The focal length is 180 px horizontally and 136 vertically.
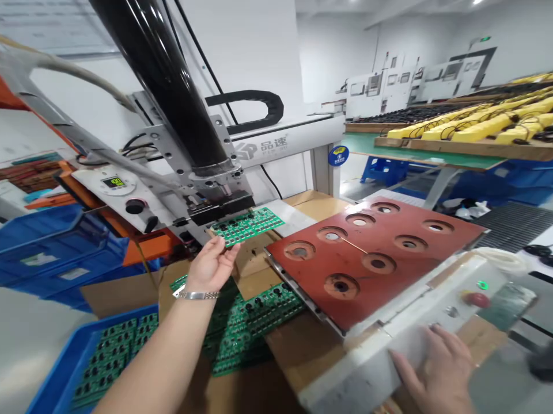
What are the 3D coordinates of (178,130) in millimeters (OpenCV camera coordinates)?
(-121, -126, 219)

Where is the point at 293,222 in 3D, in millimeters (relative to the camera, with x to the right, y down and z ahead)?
(52, 62, 548)

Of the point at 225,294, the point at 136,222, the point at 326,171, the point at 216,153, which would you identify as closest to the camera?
the point at 216,153

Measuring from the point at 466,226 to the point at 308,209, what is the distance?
36.8cm

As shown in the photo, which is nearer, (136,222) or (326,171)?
(136,222)

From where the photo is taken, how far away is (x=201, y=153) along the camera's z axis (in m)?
0.24

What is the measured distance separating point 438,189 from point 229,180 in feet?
4.11

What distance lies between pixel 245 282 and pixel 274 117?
0.53 metres

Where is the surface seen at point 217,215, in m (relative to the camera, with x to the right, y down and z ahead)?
(-0.104, 0.020, 0.311)

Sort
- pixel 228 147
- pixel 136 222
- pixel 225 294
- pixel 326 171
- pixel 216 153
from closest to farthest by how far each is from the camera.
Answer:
pixel 216 153
pixel 228 147
pixel 136 222
pixel 225 294
pixel 326 171

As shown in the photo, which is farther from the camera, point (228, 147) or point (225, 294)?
point (225, 294)

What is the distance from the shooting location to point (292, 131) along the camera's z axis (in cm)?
43.0

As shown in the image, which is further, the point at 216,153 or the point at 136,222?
the point at 136,222

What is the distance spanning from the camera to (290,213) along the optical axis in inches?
23.26

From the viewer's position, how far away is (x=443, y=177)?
0.97 metres

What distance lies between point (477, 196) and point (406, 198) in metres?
0.63

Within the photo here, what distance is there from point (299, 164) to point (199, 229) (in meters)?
0.51

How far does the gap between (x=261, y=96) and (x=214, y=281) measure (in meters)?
0.51

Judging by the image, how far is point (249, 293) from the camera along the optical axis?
38.2 cm

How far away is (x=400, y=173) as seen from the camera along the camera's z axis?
205.9cm

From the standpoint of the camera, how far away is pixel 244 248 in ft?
1.65

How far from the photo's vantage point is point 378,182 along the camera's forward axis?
2.17m

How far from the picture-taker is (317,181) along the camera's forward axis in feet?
2.31
